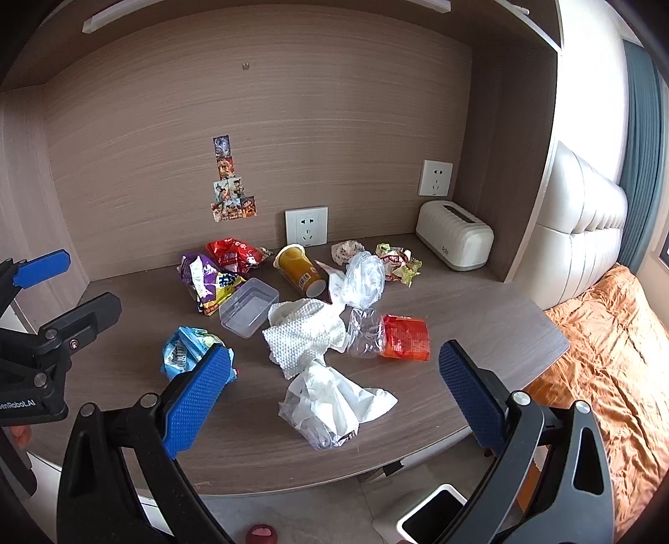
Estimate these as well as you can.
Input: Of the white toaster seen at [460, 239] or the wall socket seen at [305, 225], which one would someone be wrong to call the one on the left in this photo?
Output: the white toaster
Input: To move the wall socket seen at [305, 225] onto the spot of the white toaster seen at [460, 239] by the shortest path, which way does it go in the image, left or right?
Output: right
